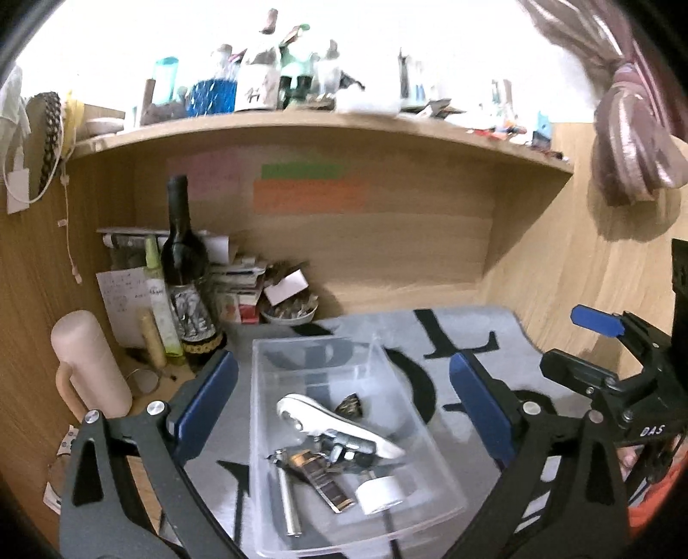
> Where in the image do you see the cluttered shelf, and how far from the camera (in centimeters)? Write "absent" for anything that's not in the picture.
column 326, row 124, 23.5 cm
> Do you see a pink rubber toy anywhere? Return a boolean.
false
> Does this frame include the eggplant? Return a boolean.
false
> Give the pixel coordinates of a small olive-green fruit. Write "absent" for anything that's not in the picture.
absent
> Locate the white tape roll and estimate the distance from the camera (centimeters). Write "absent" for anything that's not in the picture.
column 380, row 494, 17.6 cm
